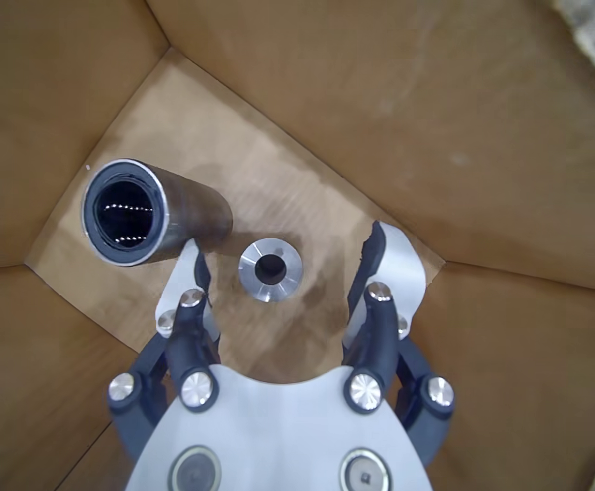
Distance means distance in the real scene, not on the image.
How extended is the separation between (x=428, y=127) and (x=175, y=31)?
172 millimetres

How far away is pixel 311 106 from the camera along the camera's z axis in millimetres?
118

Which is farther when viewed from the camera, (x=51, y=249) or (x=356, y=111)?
(x=51, y=249)

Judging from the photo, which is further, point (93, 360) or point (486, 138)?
point (93, 360)

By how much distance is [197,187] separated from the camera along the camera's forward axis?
0.13 m

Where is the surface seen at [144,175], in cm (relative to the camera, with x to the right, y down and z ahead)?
(-6.3, -2.8, 8.6)

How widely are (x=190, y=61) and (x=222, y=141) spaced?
68 millimetres

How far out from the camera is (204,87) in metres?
0.16

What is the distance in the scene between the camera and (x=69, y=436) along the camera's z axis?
0.10 m

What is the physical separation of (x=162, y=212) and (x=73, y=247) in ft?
0.47

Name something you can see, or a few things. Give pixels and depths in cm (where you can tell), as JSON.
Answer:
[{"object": "box walls", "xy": [348, 92], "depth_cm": 9.1}, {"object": "box floor", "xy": [288, 177], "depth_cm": 17.3}, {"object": "small silver bushing", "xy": [271, 269]}, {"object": "dark metal cylinder", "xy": [138, 215], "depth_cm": 10.2}]

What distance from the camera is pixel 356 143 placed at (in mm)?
123

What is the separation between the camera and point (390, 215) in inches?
7.18

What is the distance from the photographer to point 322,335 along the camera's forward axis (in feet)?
0.61

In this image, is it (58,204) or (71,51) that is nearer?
(71,51)

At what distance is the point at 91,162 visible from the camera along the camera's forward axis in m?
0.16

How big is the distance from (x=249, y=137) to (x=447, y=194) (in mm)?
140

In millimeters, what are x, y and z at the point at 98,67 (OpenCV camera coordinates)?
(-126, -112, 120)
